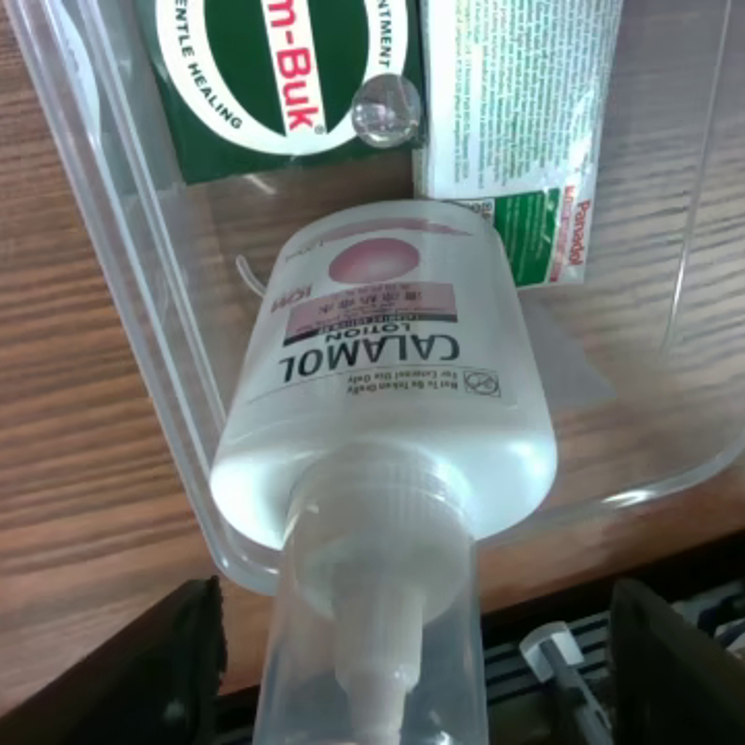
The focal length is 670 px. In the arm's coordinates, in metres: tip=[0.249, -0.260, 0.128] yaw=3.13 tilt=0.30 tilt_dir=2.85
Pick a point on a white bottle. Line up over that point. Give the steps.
White bottle: at (388, 452)
Going straight down, the gripper lands at: (412, 611)
Error right in the image ≈ 0.003 m
Error up in the image ≈ 0.011 m
Image right, in the arm's axes = (cos(yaw), sin(yaw)) = (cos(3.13), sin(3.13)) = (-1.000, 0.012)
Image up, in the arm's axes = (-sin(yaw), cos(yaw)) = (-0.012, -1.000)
Move = error right × image right + error up × image up = 0.003 × (-1.000, 0.012) + 0.011 × (-0.012, -1.000) = (-0.003, -0.011) m
Target = tip + move = (0.249, -0.260) + (-0.003, -0.011) = (0.246, -0.271) m
Length of the move = √((-0.003)² + (-0.011)²) = 0.011 m
Lined up before moving (within 0.02 m)? 0.011 < 0.02, so yes
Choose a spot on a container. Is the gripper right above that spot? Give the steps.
Container: at (737, 71)
Going straight down, the gripper lands at: (412, 611)
Error right in the image ≈ 0.150 m
Error up in the image ≈ 0.052 m
Image right, in the arm's axes = (cos(yaw), sin(yaw)) = (cos(3.13), sin(3.13)) = (-1.000, 0.012)
Image up, in the arm's axes = (-sin(yaw), cos(yaw)) = (-0.012, -1.000)
Move = error right × image right + error up × image up = 0.150 × (-1.000, 0.012) + 0.052 × (-0.012, -1.000) = (-0.151, -0.050) m
Target = tip + move = (0.249, -0.260) + (-0.151, -0.050) = (0.098, -0.310) m
Length of the move = √((-0.151)² + (-0.050)²) = 0.159 m
Lined up (within 0.02 m)? 0.159 ≥ 0.02, so no
